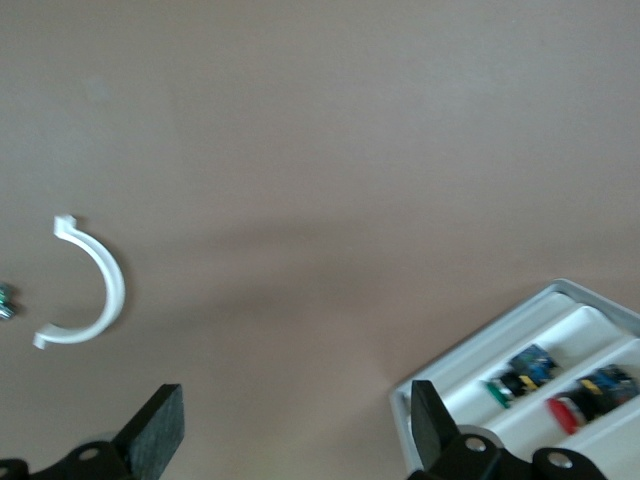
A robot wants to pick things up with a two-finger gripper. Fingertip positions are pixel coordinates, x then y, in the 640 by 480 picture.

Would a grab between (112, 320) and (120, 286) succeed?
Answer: No

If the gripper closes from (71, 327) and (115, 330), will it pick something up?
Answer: No

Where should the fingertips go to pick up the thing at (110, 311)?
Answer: [[102, 300], [127, 308]]

